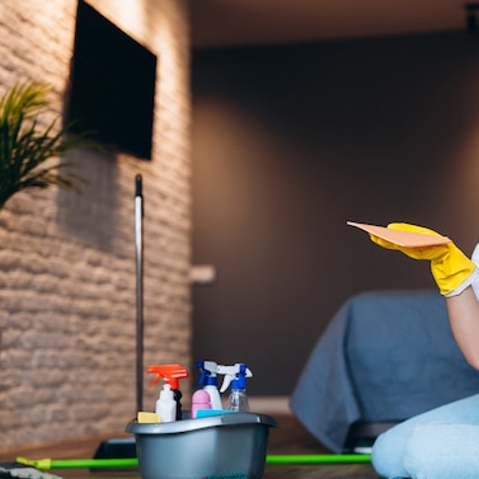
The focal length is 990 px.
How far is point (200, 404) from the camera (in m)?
2.23
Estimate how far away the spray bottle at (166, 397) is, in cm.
223.2
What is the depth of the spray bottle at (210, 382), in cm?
226.2
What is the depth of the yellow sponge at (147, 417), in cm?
219.7
